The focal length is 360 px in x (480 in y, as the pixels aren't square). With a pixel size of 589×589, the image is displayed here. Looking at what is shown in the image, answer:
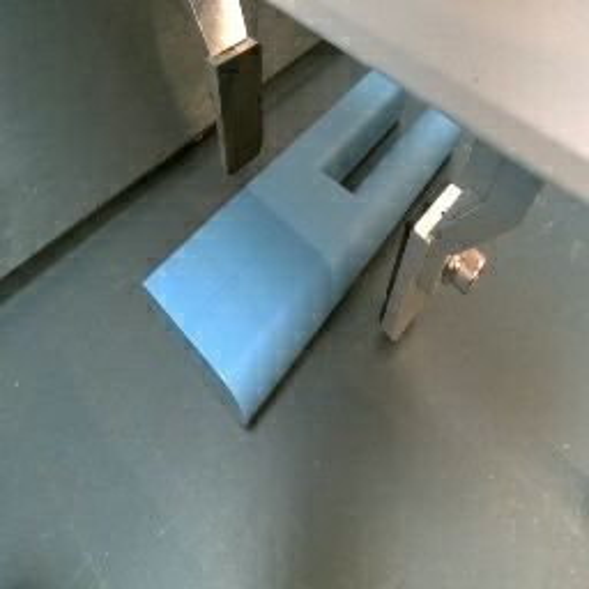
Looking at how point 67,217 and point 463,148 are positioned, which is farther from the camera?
point 463,148

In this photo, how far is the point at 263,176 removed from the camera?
149 millimetres

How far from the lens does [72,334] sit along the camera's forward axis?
13.8 cm

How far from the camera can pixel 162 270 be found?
0.415ft

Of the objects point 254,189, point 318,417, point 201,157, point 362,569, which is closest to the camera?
point 362,569

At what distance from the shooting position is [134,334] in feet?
0.452

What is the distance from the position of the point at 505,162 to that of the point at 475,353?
0.209 ft

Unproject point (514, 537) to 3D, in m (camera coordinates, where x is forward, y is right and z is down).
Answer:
(0.104, 0.066, 0.052)

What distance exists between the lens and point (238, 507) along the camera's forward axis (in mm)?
109

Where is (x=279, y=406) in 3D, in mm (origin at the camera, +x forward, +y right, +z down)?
(124, -3, 28)

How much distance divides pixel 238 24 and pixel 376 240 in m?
0.079

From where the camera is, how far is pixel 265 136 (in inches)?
7.66

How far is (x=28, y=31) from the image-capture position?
5.68 inches

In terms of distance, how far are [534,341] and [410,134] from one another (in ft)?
0.270

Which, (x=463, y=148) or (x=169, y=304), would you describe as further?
(x=463, y=148)

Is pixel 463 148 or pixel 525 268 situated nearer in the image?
pixel 525 268

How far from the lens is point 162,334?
0.137m

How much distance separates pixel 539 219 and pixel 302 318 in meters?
0.122

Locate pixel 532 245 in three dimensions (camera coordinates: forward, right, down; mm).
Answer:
(155, 107, -17)

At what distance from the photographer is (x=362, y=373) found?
5.06 inches

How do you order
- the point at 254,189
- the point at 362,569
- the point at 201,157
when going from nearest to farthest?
the point at 362,569 < the point at 254,189 < the point at 201,157

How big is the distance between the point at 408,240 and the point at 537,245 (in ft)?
0.282

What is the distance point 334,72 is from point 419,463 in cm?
18.2
